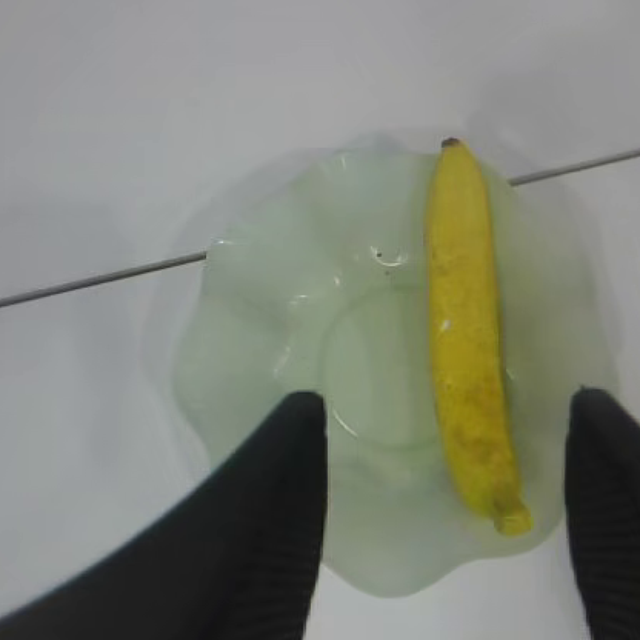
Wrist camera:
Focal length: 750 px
Query: How far forward, along the gripper's axis, is the plate near (246, 365) from the tips of the jaws? Answer in cm. Just the number.
Result: 24.7
Query: Looking at this frame, should the TCP go left to align with the plate near (246, 365)? Yes or no?
Result: yes
